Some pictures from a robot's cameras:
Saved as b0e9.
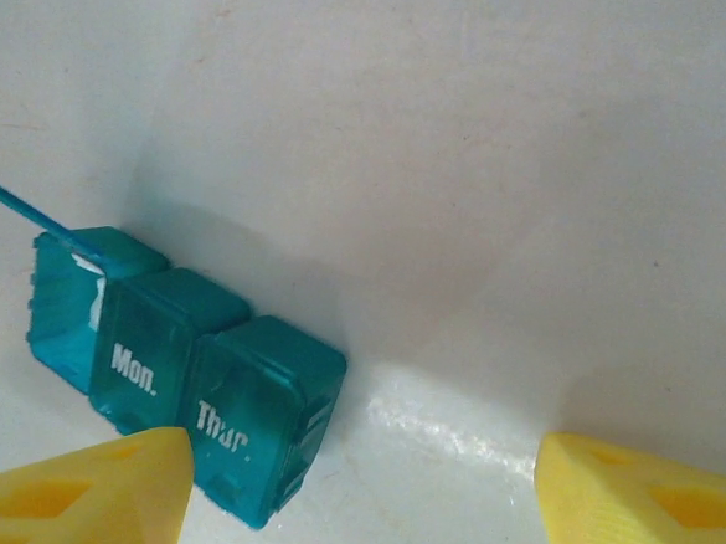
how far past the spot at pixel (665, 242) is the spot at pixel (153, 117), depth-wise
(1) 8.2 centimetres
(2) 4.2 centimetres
2
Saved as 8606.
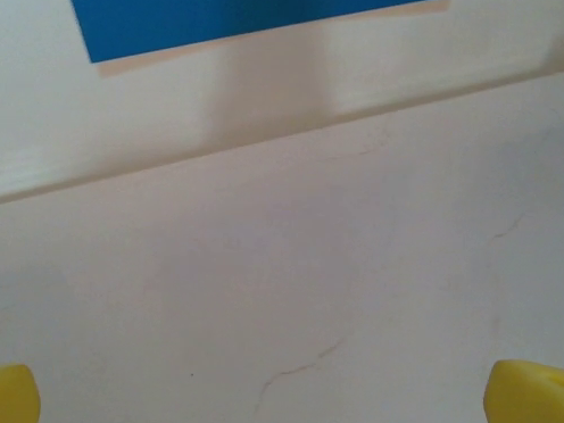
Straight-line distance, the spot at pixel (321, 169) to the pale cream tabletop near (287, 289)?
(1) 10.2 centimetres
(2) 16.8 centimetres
2
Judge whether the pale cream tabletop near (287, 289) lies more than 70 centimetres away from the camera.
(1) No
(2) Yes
1
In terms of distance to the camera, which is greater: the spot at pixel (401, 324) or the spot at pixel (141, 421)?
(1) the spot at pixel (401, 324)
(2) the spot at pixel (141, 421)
1
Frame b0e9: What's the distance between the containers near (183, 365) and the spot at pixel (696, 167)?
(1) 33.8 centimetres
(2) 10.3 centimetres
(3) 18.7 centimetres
2
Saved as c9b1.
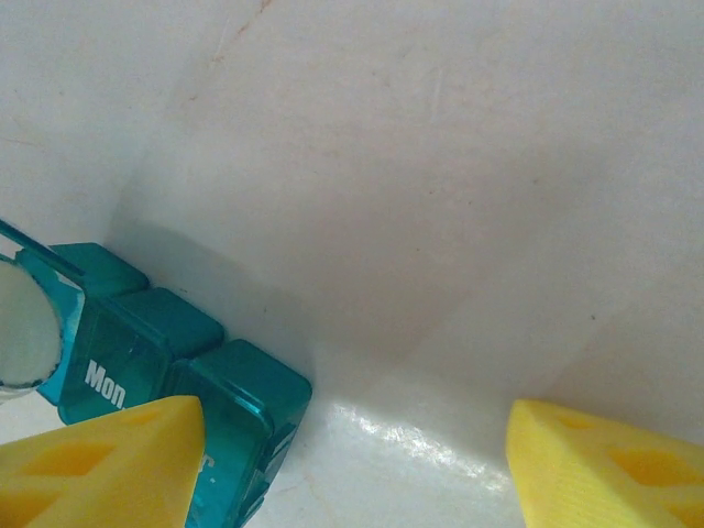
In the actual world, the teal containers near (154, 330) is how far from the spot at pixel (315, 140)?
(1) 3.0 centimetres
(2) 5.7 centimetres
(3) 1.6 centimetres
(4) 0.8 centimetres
2
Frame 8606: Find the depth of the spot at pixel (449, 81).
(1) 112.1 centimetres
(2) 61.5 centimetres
2
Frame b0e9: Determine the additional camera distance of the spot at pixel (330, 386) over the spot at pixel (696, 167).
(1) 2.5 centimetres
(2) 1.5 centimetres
1
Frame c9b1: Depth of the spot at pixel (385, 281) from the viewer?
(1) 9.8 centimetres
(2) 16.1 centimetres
1
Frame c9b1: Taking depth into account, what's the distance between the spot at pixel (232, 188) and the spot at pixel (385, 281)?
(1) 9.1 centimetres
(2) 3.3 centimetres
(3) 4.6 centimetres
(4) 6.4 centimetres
3
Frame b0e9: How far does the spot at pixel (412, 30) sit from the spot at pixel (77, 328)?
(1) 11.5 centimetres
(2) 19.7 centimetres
1
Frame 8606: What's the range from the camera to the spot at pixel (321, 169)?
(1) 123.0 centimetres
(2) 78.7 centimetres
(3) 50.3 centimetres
3
